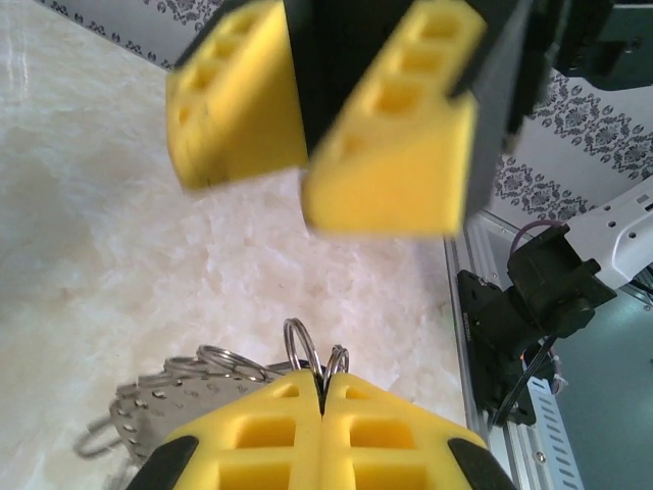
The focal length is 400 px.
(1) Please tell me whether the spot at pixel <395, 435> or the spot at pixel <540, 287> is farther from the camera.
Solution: The spot at pixel <540, 287>
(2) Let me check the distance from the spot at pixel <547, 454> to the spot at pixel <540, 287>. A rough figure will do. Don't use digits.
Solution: One hundred sixty-six millimetres
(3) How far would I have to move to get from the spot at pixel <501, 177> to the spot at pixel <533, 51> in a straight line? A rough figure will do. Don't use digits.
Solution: Six hundred sixteen millimetres
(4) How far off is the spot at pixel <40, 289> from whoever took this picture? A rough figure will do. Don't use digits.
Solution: Two hundred eighty-five millimetres
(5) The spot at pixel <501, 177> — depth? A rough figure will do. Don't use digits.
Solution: Six hundred eighty-two millimetres
